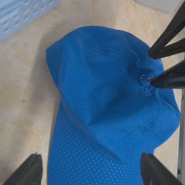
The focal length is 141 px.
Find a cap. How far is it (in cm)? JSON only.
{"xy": [99, 85], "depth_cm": 15.8}
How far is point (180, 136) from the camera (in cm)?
27.6
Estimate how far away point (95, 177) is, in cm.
17.2
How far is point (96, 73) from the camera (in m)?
0.160
